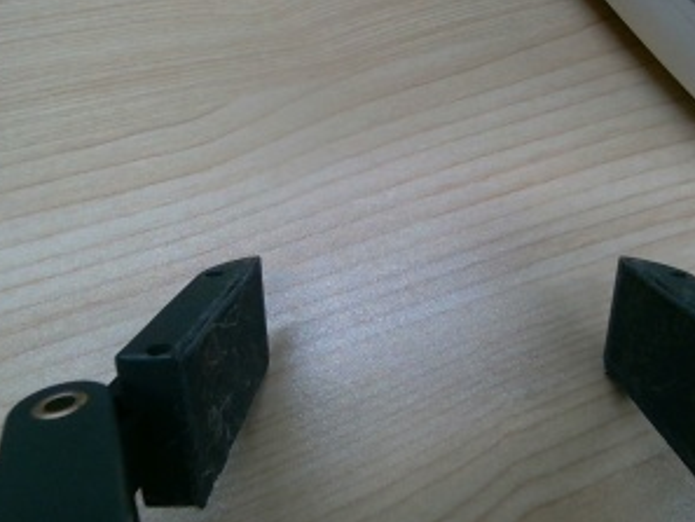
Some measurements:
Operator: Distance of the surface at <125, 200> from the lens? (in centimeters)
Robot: about 14.4 centimeters
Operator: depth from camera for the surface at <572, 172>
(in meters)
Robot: about 0.141 meters
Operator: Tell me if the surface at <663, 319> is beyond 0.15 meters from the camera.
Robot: no
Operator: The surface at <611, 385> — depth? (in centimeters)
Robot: about 11.2 centimeters
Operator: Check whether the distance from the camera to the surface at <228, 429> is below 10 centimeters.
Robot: yes
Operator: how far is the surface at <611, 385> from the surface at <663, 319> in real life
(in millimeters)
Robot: about 40 millimeters
